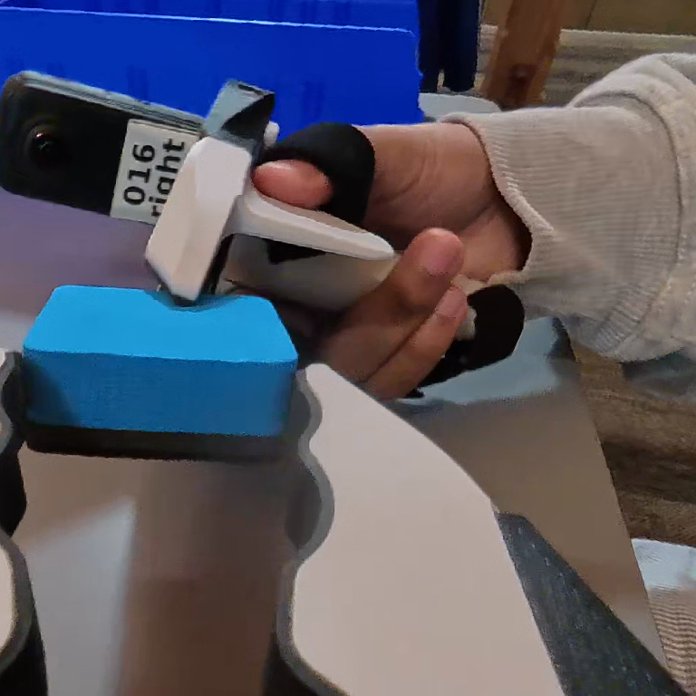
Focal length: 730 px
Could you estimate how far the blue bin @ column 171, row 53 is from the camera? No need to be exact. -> About 375mm.
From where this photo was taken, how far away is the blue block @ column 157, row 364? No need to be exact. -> Close to 123mm.
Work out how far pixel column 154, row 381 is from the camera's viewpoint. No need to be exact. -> Its depth is about 124mm.
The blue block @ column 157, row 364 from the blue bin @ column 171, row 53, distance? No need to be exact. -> approx 301mm
